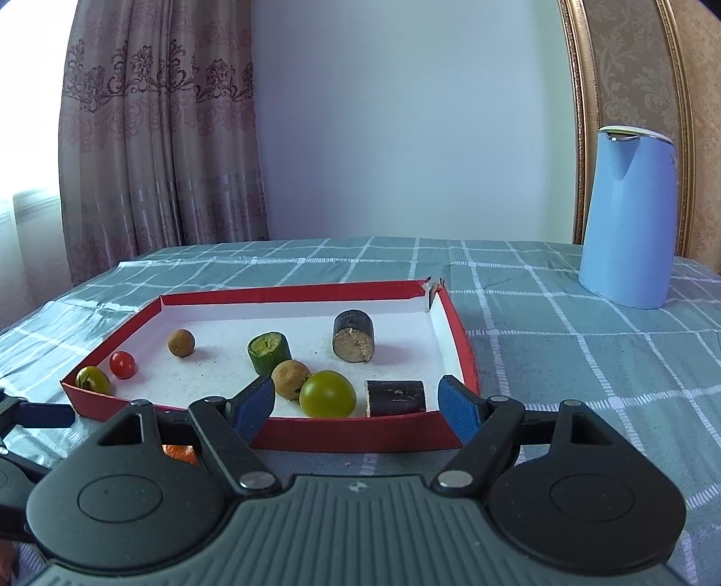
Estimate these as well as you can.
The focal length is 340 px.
The span of the dark cylinder-shaped chunk near column 354, row 345 from edge to edge is 3.3cm.
Comparing the blue kettle with the dark cylinder-shaped chunk near column 354, row 345, the object at greater depth is the blue kettle.
The direct distance between the green tomato near column 326, row 393 and the blue kettle near column 629, row 243 works out to 40.8cm.
